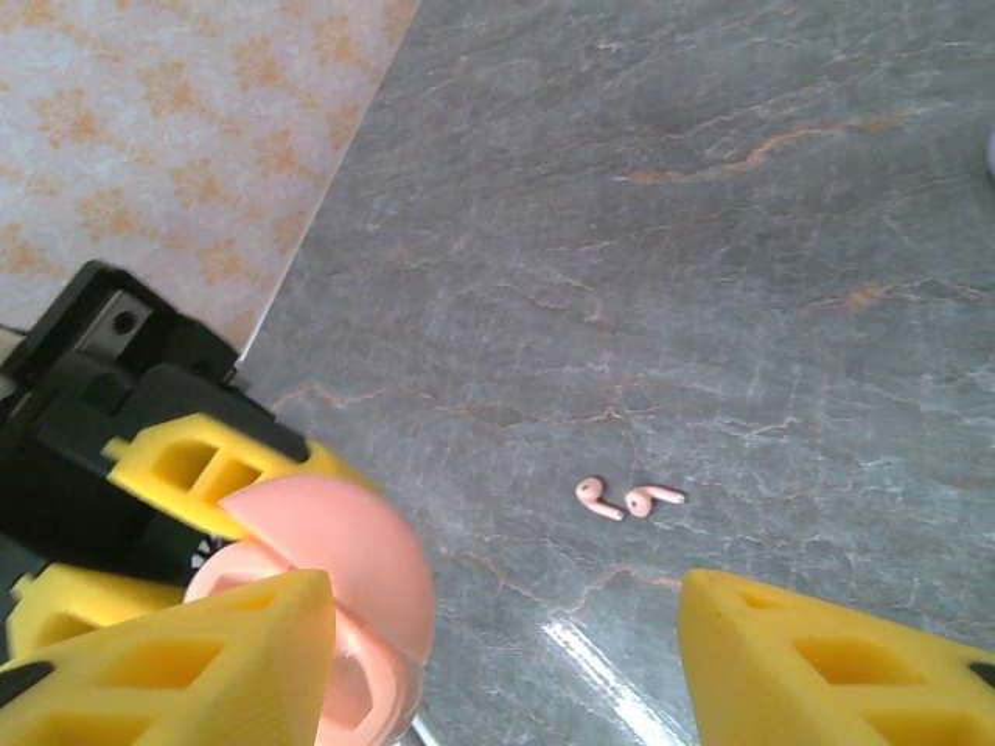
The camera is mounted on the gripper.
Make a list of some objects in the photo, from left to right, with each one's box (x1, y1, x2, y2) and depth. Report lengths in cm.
- pink wireless earbud: [575, 477, 623, 521], 36.5 cm
- pink wireless earbud: [625, 485, 686, 518], 34.4 cm

